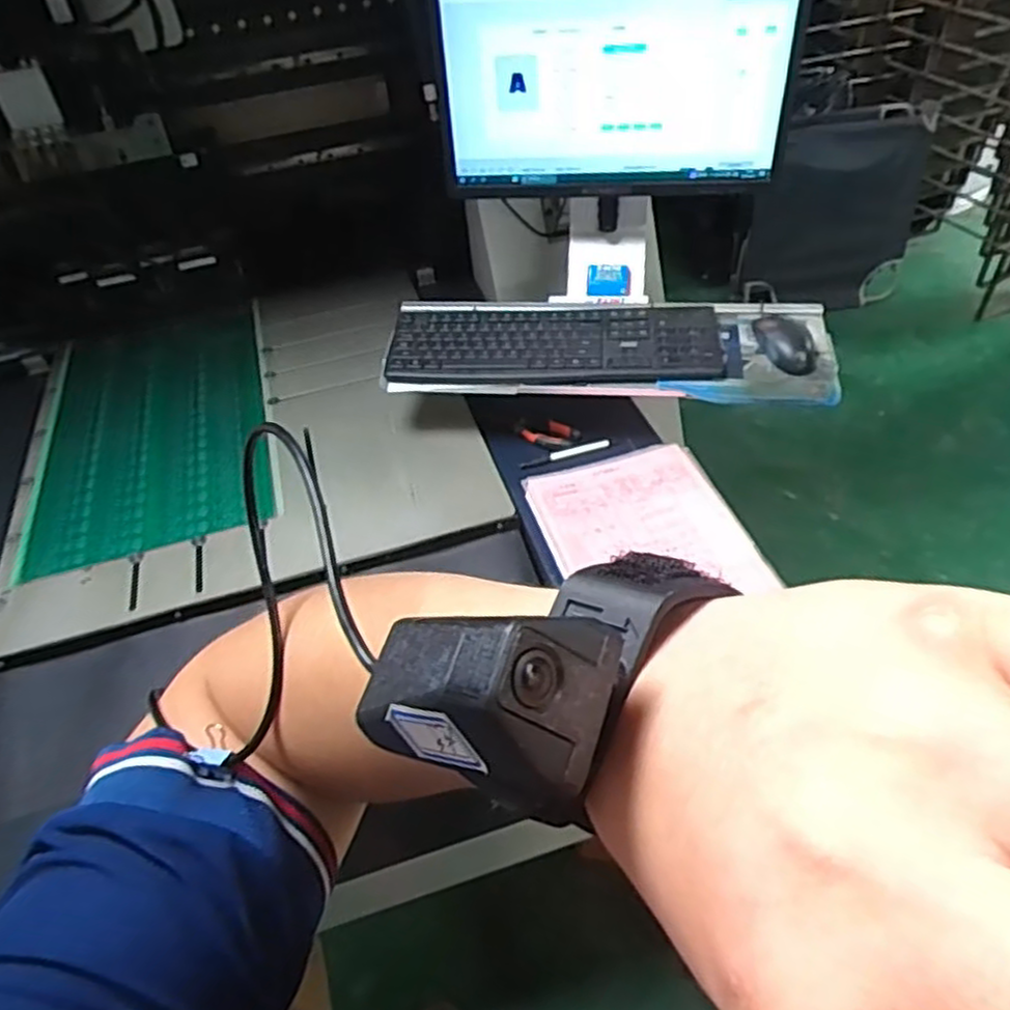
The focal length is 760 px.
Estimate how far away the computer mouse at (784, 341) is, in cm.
100.7
